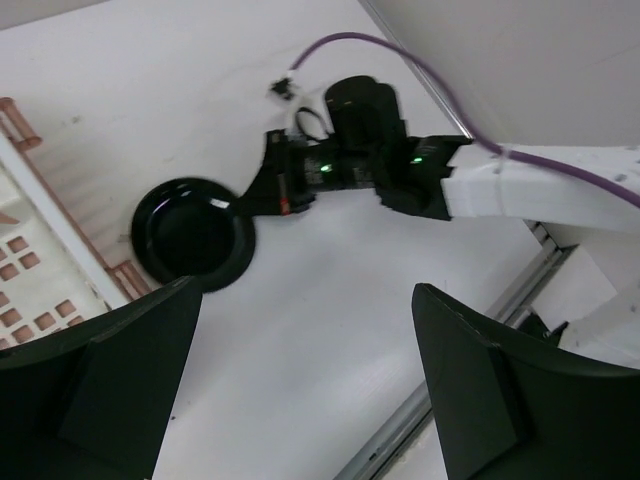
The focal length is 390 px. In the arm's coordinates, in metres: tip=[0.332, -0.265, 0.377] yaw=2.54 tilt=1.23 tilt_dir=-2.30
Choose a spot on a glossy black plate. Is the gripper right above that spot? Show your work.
Glossy black plate: pixel (187, 230)
Going straight down, the gripper lands at: (212, 347)
Error right in the image ≈ -0.045 m
Error up in the image ≈ 0.139 m
Image right, in the arm's axes = (cos(yaw), sin(yaw)) = (cos(2.54), sin(2.54)) = (-0.824, 0.566)
Image up, in the arm's axes = (-sin(yaw), cos(yaw)) = (-0.566, -0.824)
Move = error right × image right + error up × image up = -0.045 × (-0.824, 0.566) + 0.139 × (-0.566, -0.824) = (-0.042, -0.140) m
Goal = tip + move = (0.332, -0.265) + (-0.042, -0.140) = (0.290, -0.405) m
Distance to move = √((-0.042)² + (-0.140)²) = 0.146 m
Lined up (within 0.02 m)? 0.146 ≥ 0.02, so no
